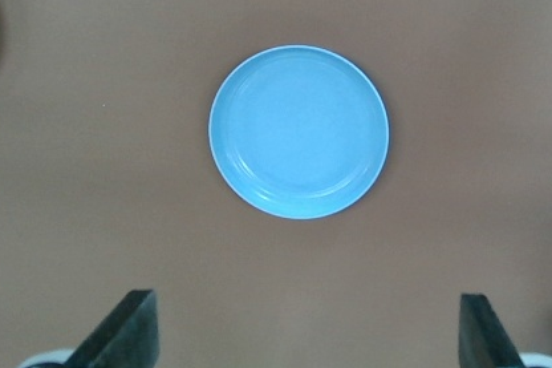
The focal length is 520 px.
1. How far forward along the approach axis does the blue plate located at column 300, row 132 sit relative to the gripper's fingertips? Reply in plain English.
Along the tool axis, the blue plate sits beyond the tool tip by 42 cm.
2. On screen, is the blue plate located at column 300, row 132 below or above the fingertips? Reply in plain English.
The blue plate located at column 300, row 132 appears above the fingertips in the photo.
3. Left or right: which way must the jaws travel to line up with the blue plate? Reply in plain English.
With respect to the fingers, the blue plate is located on the left.
